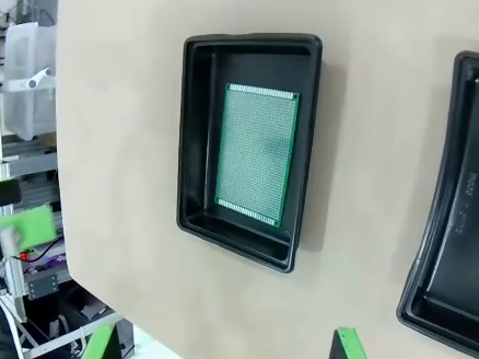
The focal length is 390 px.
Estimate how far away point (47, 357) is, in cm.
207.4
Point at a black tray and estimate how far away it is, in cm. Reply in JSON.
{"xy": [283, 62], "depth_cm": 30.6}
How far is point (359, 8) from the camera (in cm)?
25.0
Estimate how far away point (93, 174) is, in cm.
55.3
